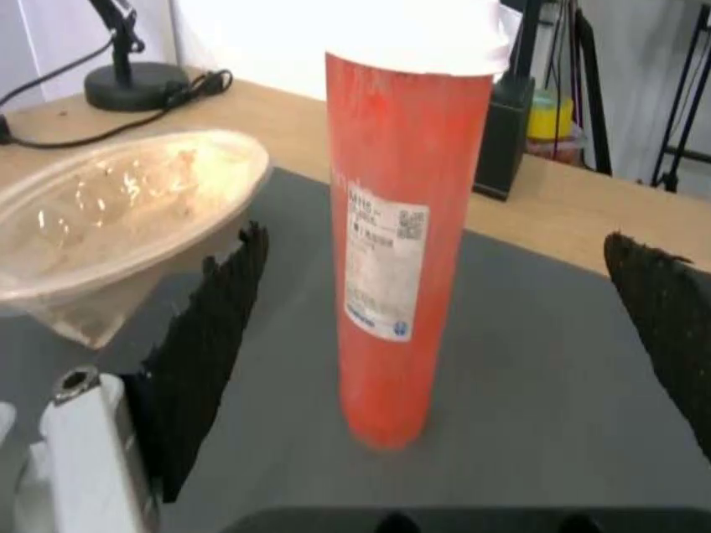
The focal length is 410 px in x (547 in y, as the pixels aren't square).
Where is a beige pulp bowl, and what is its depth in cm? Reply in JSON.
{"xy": [110, 217], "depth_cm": 32.2}
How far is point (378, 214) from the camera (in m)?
0.174
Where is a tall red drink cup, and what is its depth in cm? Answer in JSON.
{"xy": [402, 242], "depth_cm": 17.7}
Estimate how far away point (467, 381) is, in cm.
28.5
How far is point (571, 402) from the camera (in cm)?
27.9
